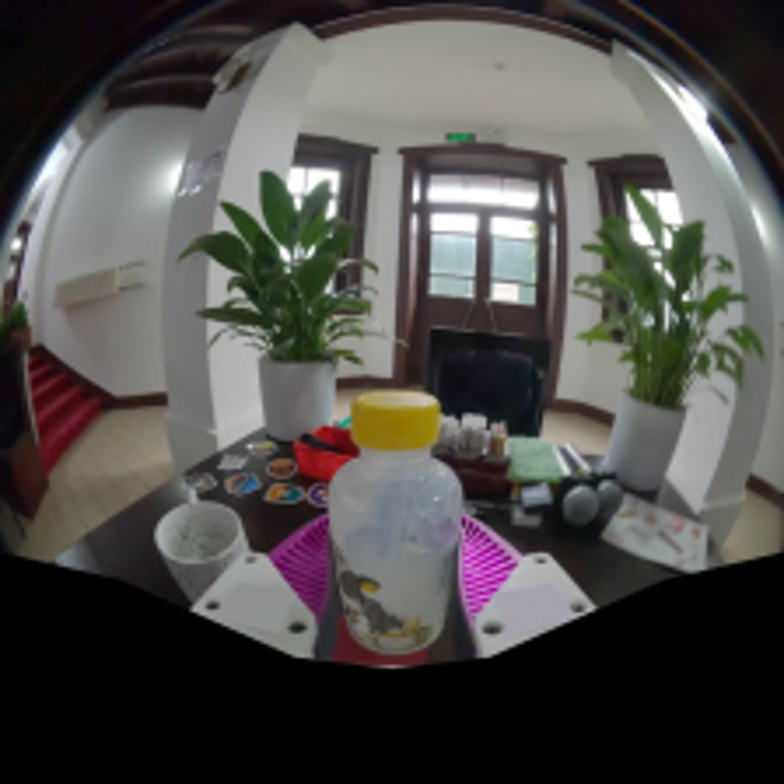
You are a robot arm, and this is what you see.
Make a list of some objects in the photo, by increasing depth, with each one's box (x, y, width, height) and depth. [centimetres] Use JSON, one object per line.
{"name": "white speckled cup", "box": [154, 500, 94, 102], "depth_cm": 24.4}
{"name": "gray ball", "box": [564, 486, 34, 39], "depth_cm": 31.7}
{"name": "gray ball", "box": [598, 480, 25, 38], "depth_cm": 31.8}
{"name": "round sticker", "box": [308, 483, 21, 25], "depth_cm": 42.6}
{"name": "red plastic container", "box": [294, 427, 66, 56], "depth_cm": 43.9}
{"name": "green cloth", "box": [508, 438, 56, 45], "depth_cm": 44.5}
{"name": "round sticker", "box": [266, 458, 32, 22], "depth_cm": 48.2}
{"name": "potted green plant", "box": [178, 172, 207, 269], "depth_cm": 48.4}
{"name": "black office chair", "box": [430, 350, 112, 88], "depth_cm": 89.1}

